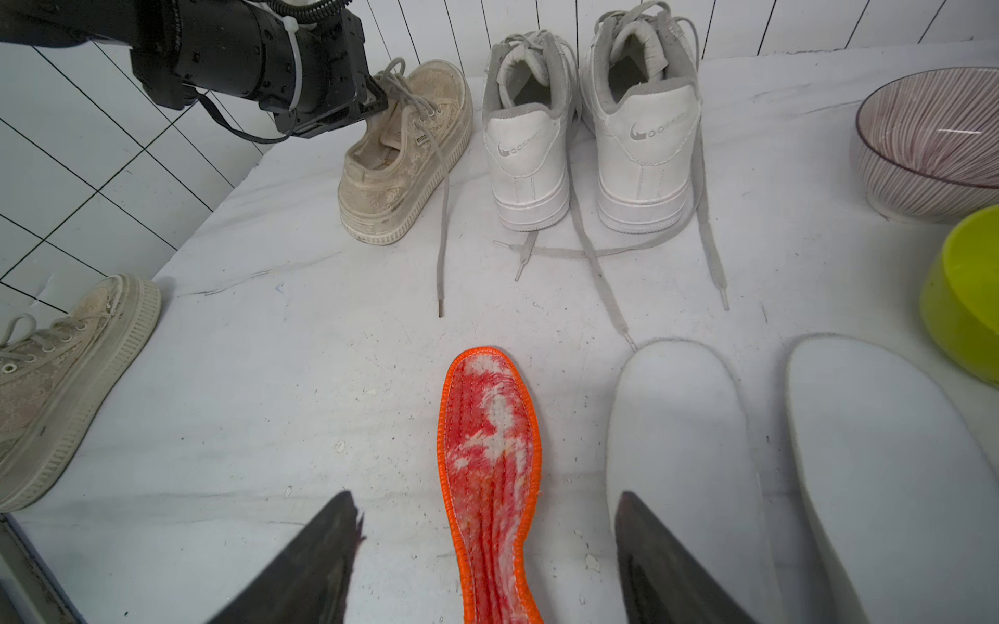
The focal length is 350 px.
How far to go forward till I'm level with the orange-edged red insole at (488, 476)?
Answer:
Approximately 4.0 in
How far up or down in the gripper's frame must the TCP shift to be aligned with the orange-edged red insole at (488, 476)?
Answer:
Down by 4.3 in
